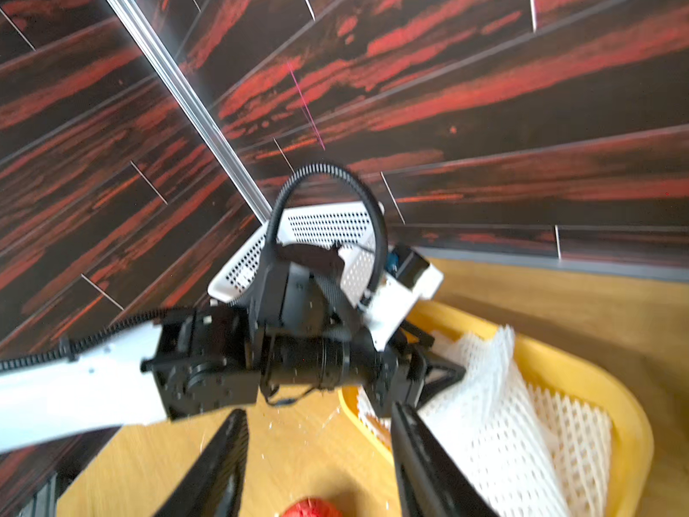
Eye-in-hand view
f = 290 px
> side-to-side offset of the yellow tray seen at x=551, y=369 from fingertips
Right: 213 mm
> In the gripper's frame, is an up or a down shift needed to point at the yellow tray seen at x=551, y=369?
Down
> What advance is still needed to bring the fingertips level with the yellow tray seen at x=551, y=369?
131 mm
